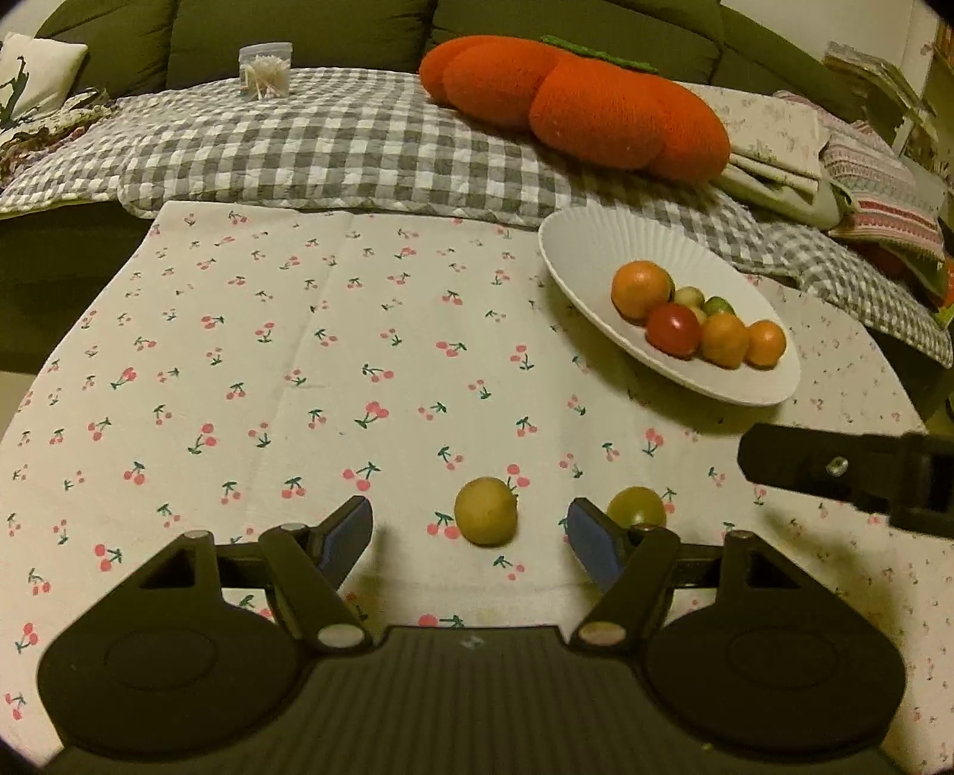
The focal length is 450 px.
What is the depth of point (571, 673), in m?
0.052
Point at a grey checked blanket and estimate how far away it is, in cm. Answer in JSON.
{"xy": [328, 142], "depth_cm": 32.3}
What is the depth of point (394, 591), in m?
0.158
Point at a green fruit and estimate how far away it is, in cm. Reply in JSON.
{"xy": [635, 507], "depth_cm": 17.3}
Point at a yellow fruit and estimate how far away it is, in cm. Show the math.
Location: (486, 518)
Edge pixels: (485, 476), (485, 547)
Apparent size = 547 - 476 = 71 px
Physical size: about 2.9 cm
Distance from the camera = focal length * physical size / apparent size = 450 * 2.9 / 71 = 18.4 cm
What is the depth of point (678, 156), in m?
0.341
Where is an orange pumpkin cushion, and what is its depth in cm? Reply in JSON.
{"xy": [572, 101], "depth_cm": 30.5}
